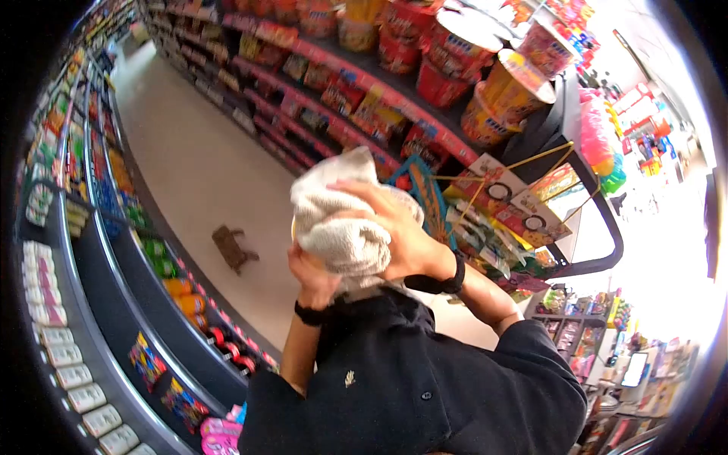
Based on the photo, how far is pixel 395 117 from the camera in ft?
2.122

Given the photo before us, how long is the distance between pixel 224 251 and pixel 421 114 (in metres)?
1.316

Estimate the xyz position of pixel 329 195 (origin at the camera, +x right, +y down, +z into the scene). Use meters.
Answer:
(-0.045, -0.037, 0.261)

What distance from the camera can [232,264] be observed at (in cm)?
126.3

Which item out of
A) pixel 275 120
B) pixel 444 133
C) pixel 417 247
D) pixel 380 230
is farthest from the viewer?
pixel 275 120

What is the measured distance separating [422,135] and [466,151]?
0.652 feet

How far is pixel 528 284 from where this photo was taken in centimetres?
63.8

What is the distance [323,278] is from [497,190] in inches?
16.46

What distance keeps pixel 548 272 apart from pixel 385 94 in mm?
705

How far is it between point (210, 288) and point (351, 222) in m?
1.471

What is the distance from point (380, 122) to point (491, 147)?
0.350m

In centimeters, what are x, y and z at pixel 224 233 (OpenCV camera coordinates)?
(-86.2, 3.7, 119.9)

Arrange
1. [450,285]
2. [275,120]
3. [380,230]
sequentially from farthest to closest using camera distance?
[275,120] → [450,285] → [380,230]

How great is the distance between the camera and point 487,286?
0.347 meters

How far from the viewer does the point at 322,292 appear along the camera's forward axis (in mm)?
390

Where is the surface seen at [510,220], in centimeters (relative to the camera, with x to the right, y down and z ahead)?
(36.1, -1.7, 51.5)

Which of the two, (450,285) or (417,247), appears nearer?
(417,247)

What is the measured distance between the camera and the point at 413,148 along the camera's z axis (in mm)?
690

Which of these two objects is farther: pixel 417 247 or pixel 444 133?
pixel 444 133

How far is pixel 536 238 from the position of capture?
19.78 inches

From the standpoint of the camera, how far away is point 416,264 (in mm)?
295

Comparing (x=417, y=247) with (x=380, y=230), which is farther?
(x=417, y=247)

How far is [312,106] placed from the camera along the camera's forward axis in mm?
742
